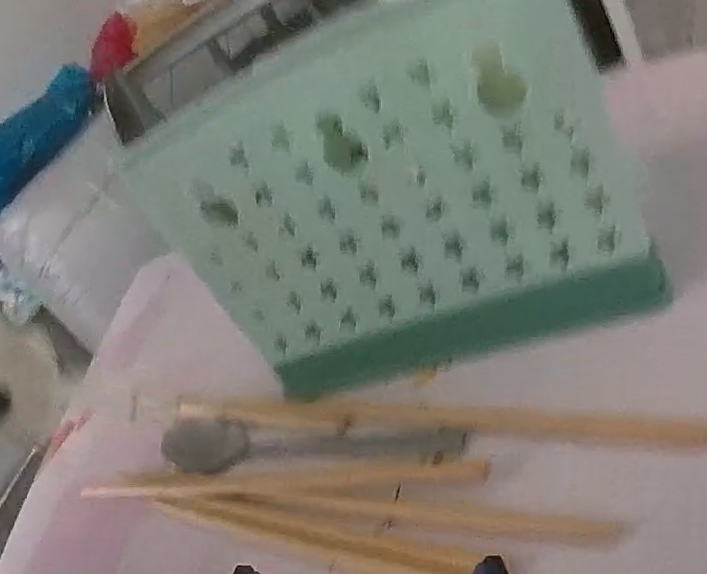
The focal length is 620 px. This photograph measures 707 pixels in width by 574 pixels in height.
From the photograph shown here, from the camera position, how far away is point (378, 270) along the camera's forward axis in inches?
10.26

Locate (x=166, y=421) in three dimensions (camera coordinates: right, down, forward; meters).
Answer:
(-0.115, 0.079, 0.358)

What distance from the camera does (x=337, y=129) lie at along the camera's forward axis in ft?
0.741

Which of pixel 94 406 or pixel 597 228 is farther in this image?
pixel 94 406

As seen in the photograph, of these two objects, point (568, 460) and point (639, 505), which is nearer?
point (639, 505)

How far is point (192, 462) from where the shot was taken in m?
0.288

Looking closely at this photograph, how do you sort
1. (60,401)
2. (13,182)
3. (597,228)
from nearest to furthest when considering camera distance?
(597,228) → (60,401) → (13,182)

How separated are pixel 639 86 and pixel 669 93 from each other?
0.114ft

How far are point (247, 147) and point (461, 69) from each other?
8.6cm

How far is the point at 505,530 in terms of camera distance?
0.181 m

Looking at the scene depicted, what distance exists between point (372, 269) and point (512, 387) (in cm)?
7.6

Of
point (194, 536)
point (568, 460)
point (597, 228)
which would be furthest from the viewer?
point (194, 536)

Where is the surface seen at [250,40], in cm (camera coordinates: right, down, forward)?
(-33.1, -83.1, 190.5)

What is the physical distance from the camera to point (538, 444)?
0.670ft

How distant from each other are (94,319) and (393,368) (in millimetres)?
1013

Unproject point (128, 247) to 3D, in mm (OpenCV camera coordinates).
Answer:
(-420, -88, 1107)

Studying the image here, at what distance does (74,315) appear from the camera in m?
1.151

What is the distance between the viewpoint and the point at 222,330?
0.417 meters

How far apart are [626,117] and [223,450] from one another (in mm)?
337

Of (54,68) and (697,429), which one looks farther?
(54,68)

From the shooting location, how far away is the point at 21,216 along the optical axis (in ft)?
3.520

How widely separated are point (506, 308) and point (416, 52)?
4.49 inches

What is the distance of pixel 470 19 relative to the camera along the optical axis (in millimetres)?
193
